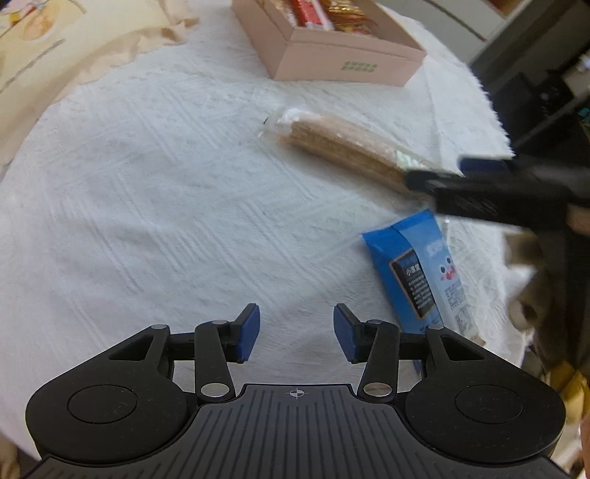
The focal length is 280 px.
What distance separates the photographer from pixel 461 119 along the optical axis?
0.351 metres

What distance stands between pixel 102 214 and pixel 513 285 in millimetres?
443

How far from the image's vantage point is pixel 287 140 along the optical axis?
0.228 metres

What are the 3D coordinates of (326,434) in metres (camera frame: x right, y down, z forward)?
(0.006, 0.040, 0.047)

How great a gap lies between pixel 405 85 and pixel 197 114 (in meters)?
0.293

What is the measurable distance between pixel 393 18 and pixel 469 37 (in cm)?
115.3

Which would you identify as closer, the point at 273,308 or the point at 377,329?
the point at 377,329

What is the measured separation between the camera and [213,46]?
24.9 cm

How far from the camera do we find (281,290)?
0.189 metres

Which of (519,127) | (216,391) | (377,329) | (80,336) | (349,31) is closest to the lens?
(216,391)

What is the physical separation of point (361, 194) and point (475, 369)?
0.192 metres

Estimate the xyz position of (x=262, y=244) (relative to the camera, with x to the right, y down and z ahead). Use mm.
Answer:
(-24, 0, 196)

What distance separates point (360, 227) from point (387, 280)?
4.9cm

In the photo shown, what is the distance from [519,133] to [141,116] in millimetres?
2553

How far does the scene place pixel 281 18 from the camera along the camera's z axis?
202mm

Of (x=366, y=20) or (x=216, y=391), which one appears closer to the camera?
(x=216, y=391)

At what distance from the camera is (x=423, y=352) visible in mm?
88

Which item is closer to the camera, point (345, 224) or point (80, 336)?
point (80, 336)

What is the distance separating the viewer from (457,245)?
0.835ft

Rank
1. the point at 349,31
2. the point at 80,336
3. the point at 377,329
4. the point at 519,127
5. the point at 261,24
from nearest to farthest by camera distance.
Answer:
1. the point at 377,329
2. the point at 80,336
3. the point at 261,24
4. the point at 349,31
5. the point at 519,127

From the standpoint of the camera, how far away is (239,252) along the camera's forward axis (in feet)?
0.621

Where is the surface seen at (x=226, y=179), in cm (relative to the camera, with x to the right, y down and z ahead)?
(-5.4, -4.9, 20.4)

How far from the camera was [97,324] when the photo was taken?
0.143 metres
